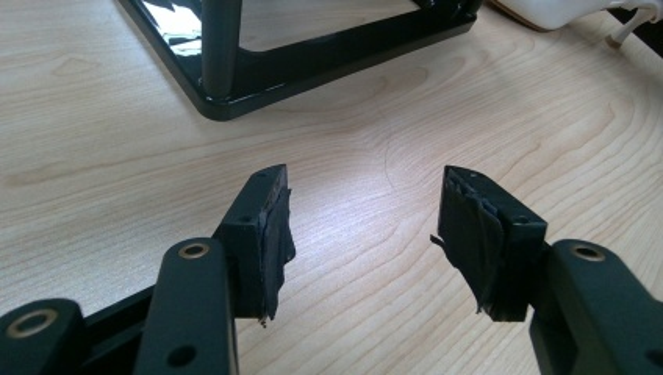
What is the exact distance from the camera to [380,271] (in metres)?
0.167

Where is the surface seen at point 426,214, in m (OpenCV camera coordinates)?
(0.055, 0.016, 0.192)

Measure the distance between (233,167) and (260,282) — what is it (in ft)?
0.343

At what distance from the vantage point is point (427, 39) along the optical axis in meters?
0.271

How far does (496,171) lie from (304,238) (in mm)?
146

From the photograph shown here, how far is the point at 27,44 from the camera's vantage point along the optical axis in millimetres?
169

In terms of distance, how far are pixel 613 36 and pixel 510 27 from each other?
6.33 inches

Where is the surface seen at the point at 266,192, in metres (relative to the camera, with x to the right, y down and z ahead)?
(-0.016, 0.002, 0.086)

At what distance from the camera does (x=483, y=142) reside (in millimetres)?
239

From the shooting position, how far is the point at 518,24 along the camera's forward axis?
353mm

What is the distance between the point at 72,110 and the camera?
6.28 inches

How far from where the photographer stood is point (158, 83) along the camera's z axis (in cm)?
18.1

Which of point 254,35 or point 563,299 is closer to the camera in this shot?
point 563,299

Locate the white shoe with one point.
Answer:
(548,11)

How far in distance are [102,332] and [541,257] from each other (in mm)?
89

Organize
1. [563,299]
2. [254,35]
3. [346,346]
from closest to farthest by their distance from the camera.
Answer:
1. [563,299]
2. [346,346]
3. [254,35]

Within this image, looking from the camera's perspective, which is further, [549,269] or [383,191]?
[383,191]

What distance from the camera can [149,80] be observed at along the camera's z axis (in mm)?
181
